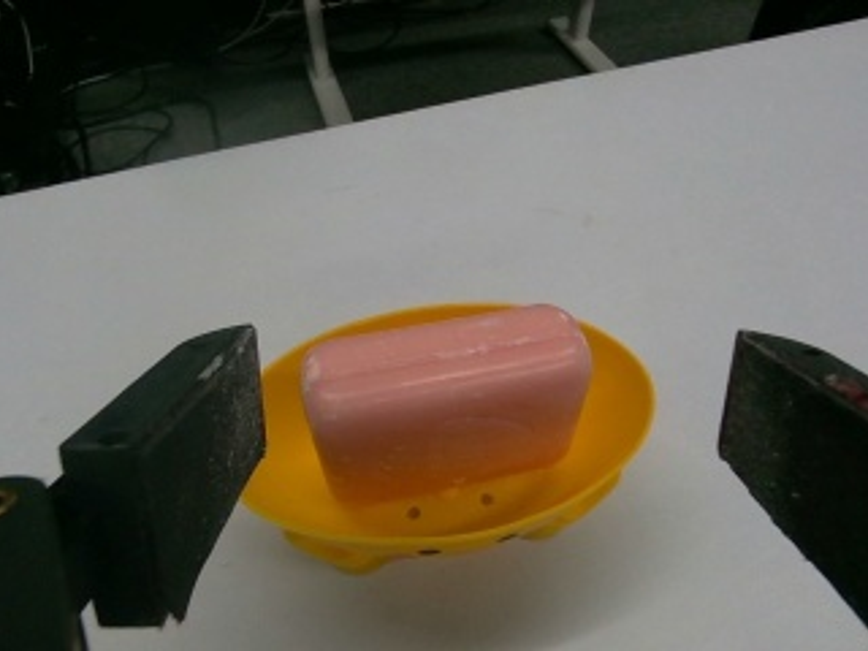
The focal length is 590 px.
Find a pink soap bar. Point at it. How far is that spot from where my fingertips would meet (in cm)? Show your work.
Where the fingertips would meet: at (487, 359), depth: about 11.2 cm
Pink soap bar: at (443, 400), depth: about 15.0 cm
Ahead = object depth - fingertip depth = 15.0 - 11.2 = 3.8 cm
Right of the fingertips: about -0.8 cm
Down from the fingertips: about 1.3 cm
Distance = sqrt(ahead^2 + right^2 + down^2) = sqrt(3.8^2 + (-0.8)^2 + 1.3^2) = 4.1 cm
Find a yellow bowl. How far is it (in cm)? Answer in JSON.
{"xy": [348, 541], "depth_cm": 14.7}
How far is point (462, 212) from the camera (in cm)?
30.2
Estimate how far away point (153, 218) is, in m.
0.300
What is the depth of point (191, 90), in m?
1.597
